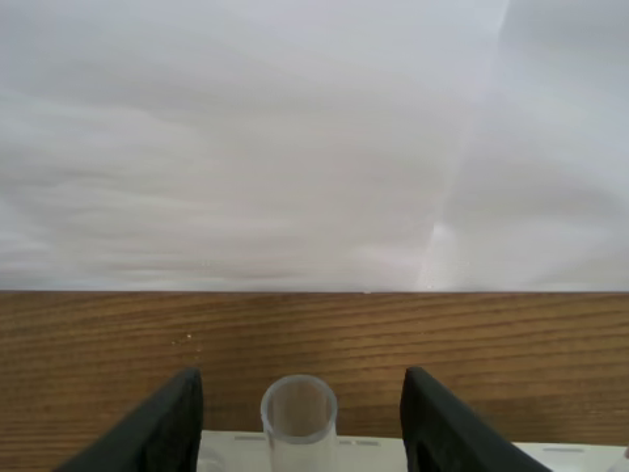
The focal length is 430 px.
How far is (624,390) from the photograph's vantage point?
249 millimetres

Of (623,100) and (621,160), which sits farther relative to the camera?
(621,160)

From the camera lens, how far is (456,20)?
0.196 meters

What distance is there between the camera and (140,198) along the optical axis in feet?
0.814

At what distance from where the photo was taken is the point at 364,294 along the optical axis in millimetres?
298

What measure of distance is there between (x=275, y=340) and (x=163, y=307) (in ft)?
0.267

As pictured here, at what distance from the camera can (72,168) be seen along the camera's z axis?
0.765 feet

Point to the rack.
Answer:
[361,454]

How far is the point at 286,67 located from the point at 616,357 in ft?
0.858

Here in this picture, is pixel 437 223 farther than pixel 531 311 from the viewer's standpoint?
No

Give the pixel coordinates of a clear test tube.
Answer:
(298, 413)

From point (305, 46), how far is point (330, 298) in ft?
0.535

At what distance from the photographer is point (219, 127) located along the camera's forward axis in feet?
0.730

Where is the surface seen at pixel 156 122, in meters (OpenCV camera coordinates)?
(-0.083, -0.059, 0.218)

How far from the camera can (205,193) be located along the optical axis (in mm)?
248

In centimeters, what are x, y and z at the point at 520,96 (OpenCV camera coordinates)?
(10.5, -7.1, 22.0)

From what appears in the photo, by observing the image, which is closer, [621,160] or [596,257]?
[621,160]

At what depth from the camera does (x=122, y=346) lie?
0.257 meters

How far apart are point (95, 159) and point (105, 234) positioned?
0.179ft
